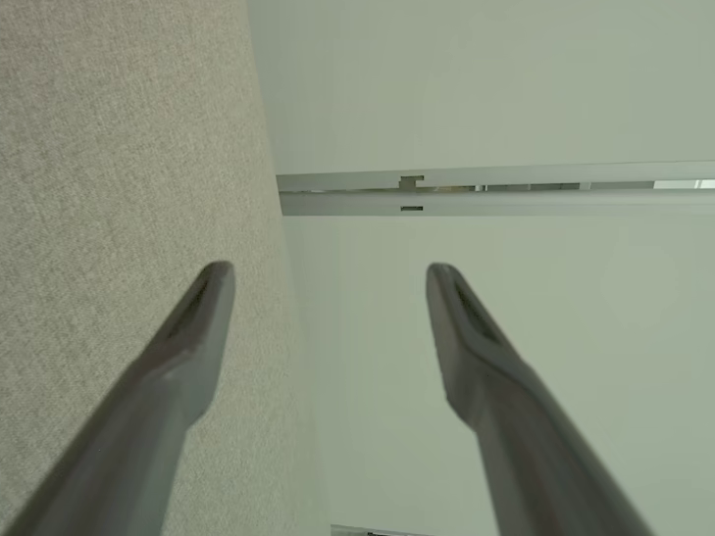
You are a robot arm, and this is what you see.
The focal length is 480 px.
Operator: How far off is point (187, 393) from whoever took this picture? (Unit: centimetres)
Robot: 7.8 cm
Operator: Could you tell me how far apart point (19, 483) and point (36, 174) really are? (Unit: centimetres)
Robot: 10.7 cm
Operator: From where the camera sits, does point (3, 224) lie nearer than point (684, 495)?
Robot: Yep
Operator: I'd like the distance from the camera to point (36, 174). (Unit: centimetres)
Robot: 15.4 cm
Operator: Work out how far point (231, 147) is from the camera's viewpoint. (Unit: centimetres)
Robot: 31.3 cm
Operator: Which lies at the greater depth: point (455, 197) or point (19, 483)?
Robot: Point (455, 197)
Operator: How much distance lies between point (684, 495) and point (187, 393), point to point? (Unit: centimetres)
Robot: 125.1 cm
